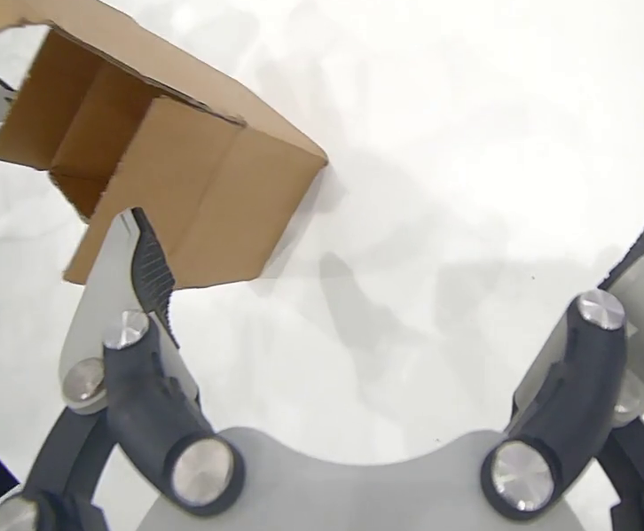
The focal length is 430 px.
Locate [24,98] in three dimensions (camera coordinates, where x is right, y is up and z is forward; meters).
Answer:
(-0.118, 0.065, 0.169)

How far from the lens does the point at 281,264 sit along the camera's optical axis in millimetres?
243

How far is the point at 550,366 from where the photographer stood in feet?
0.259

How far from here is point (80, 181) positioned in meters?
0.194

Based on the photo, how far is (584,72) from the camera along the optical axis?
16.8 centimetres

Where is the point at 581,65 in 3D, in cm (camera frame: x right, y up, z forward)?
(11.8, 9.0, 16.8)

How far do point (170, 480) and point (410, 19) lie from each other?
0.218 meters

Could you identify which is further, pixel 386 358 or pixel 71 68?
pixel 386 358

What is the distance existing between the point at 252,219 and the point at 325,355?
82 millimetres

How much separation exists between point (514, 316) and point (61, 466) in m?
0.169

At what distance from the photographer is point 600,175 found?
0.170 metres

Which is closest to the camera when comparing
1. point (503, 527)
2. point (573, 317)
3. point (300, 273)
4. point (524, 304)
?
point (503, 527)

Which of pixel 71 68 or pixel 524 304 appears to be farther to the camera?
pixel 524 304

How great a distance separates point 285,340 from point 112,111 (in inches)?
5.51

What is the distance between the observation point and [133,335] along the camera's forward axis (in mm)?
89

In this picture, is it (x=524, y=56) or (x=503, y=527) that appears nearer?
(x=503, y=527)

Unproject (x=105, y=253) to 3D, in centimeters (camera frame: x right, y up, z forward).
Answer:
(-5.2, 0.3, 10.8)

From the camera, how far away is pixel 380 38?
21.0 cm

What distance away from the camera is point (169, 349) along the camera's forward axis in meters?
0.091

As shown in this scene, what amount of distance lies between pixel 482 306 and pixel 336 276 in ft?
0.247

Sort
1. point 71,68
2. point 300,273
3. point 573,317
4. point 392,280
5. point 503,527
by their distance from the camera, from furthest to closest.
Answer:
point 300,273 > point 392,280 > point 71,68 > point 573,317 > point 503,527

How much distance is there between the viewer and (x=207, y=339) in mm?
267

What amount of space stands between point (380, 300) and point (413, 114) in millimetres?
96
